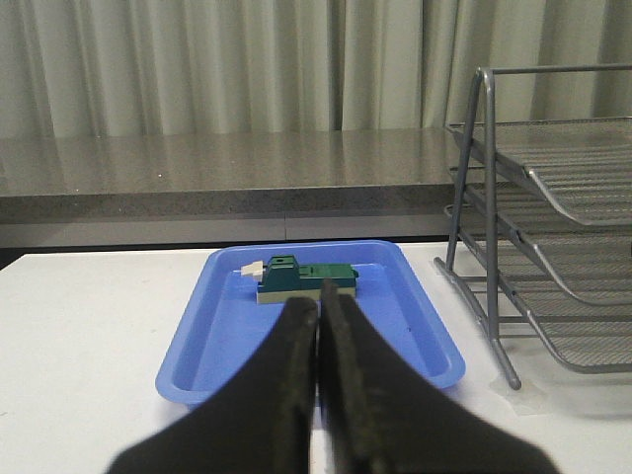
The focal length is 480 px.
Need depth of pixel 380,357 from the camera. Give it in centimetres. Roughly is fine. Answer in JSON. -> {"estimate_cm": 9}
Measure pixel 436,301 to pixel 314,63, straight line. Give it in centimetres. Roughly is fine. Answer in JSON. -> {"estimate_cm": 84}
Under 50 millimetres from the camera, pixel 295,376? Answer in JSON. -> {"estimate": false}
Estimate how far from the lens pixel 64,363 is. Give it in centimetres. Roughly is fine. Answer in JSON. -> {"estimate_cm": 48}
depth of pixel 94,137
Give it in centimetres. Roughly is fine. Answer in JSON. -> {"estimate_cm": 129}
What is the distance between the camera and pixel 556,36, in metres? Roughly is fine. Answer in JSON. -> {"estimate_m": 1.26}
